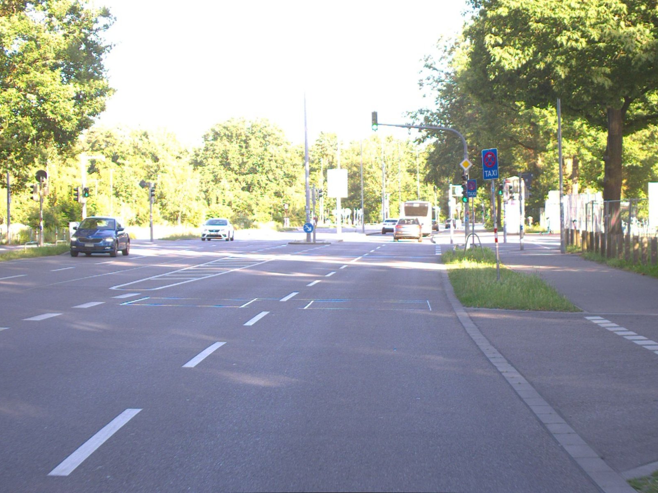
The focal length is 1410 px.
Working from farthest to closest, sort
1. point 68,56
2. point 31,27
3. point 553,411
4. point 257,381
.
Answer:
point 68,56 → point 31,27 → point 257,381 → point 553,411

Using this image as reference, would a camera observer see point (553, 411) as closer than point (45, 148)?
Yes

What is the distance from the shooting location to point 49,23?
2122 inches

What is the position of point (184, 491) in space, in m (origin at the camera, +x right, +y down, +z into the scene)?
(-0.81, 1.37, 7.95)

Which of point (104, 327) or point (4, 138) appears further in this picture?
point (4, 138)

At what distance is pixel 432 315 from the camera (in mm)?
22622

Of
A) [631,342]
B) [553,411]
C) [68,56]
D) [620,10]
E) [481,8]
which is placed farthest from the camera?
[68,56]

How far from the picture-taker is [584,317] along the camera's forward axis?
21589 millimetres

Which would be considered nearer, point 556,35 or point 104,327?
point 104,327

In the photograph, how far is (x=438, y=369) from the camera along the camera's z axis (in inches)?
573

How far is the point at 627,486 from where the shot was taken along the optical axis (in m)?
8.38

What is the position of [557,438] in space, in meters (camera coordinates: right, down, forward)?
(1.64, 1.37, 10.09)

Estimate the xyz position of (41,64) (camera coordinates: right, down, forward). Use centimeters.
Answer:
(-1151, -723, 5645)

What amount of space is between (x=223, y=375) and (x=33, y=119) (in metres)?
44.8

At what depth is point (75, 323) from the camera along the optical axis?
19570 millimetres

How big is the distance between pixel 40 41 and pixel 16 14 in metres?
3.75

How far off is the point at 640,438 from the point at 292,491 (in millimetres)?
3025

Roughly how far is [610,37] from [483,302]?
15909 millimetres

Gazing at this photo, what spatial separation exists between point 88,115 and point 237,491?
5062cm

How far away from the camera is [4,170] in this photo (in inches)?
2356

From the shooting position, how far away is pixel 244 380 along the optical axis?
43.5 ft

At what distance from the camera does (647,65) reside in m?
40.8

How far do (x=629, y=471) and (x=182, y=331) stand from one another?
10.7 m
